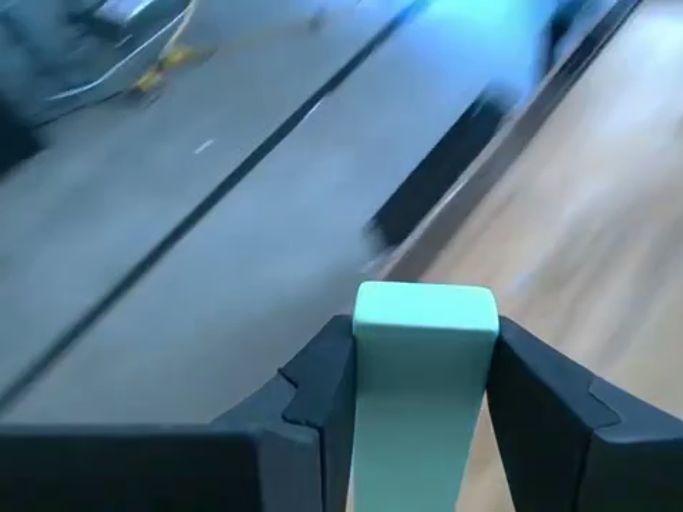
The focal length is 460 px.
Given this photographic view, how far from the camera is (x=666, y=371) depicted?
345mm

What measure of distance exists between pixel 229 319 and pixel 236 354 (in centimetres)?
13.7

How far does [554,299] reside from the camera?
0.41 metres

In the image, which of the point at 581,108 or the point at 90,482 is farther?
the point at 581,108

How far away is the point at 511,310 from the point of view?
1.342 ft

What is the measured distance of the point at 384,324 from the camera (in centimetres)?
8.8

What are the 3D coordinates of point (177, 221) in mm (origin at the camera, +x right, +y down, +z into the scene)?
(-642, -137, 1871)

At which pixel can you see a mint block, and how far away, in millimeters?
(414, 366), 91 millimeters

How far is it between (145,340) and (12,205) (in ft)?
3.63

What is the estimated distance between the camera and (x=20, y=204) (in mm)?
2159

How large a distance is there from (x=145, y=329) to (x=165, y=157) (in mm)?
852

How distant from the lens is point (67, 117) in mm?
2478

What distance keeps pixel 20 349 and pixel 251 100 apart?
1.37m

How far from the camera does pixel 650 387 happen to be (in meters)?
0.34

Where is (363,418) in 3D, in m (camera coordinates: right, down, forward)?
(0.005, 0.035, 0.099)

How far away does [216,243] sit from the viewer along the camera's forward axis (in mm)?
1770

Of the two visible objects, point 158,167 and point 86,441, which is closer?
point 86,441

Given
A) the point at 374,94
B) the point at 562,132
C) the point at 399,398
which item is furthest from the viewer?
the point at 374,94
